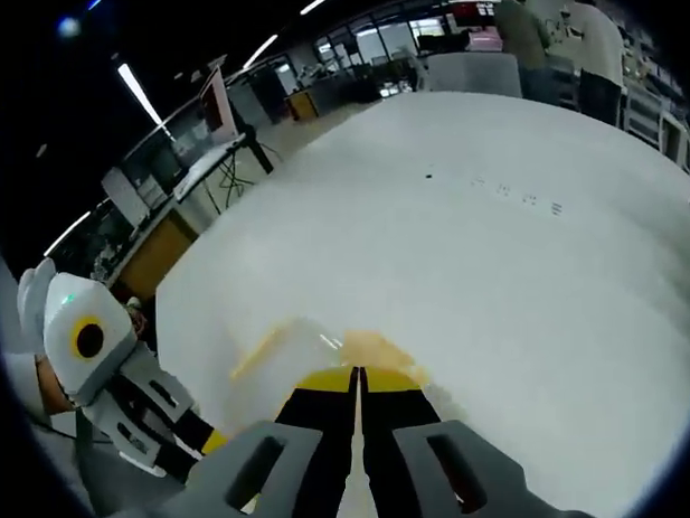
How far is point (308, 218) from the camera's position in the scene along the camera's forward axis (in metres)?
0.41

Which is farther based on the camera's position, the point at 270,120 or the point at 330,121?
the point at 270,120

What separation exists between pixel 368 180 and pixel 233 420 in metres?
0.43

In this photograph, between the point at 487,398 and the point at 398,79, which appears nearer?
the point at 487,398

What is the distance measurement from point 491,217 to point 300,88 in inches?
234.55

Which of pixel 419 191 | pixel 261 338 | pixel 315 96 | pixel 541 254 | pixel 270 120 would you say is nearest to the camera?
pixel 541 254

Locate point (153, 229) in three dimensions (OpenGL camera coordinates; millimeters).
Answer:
(-1570, 244, -1463)

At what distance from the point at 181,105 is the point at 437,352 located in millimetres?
6698

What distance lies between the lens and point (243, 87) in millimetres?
4151

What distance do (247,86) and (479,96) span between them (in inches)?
228.63

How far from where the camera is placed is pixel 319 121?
4198 mm

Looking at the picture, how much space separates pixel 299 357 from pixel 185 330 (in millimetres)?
275

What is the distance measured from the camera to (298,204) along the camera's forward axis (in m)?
0.46

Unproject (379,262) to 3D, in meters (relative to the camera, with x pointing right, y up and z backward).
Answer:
(0.041, -0.004, -0.281)

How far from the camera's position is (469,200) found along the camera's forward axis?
0.944 feet

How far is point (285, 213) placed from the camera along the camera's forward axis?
454 millimetres

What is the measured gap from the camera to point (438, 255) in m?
0.25

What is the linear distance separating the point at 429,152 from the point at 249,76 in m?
6.05

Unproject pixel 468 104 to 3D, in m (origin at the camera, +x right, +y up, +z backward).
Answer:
(0.372, 0.479, -0.542)

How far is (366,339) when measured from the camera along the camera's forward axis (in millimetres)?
223

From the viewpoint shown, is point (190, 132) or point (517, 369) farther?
point (190, 132)

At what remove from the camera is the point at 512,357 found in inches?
6.00

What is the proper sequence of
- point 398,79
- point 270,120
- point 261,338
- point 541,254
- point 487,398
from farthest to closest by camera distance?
point 270,120, point 398,79, point 261,338, point 541,254, point 487,398
